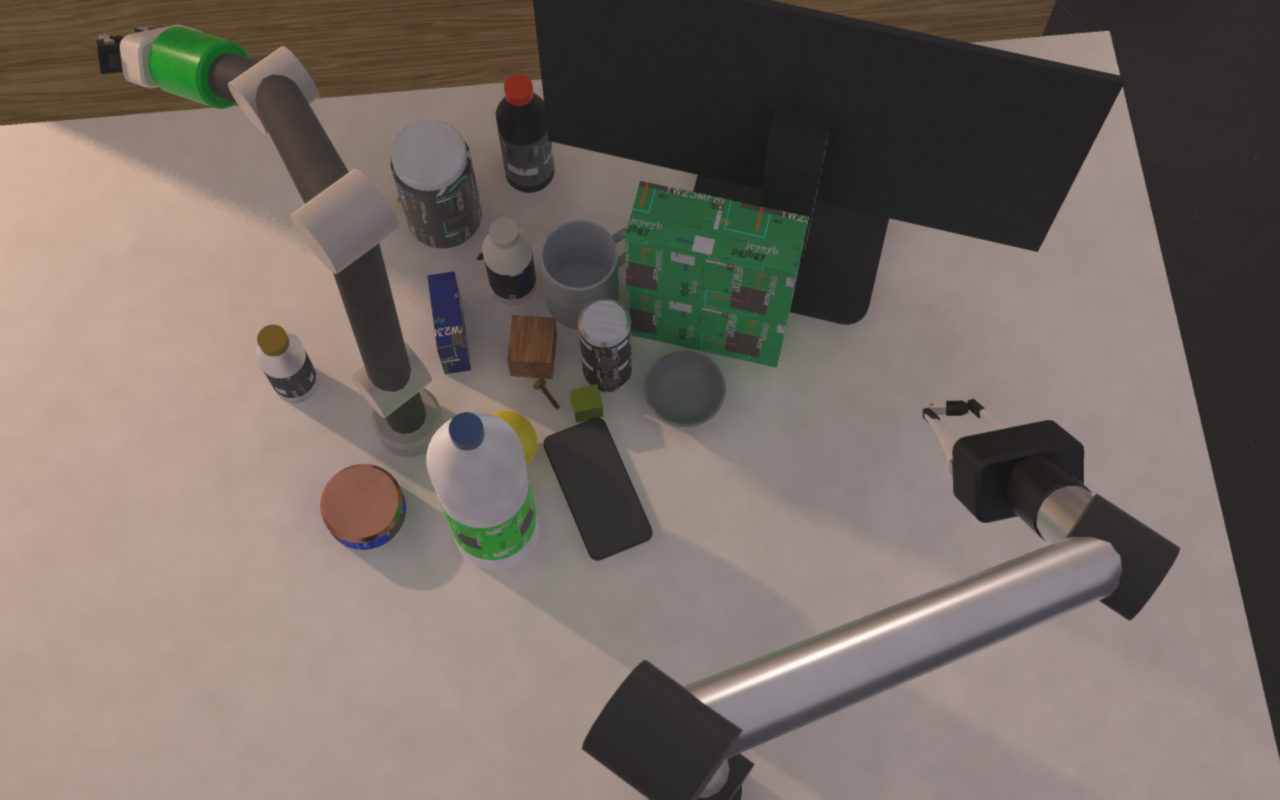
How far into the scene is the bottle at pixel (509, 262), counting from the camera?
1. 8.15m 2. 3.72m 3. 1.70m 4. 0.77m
3
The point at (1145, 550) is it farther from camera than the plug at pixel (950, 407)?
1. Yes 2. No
2
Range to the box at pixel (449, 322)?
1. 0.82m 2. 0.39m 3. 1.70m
3
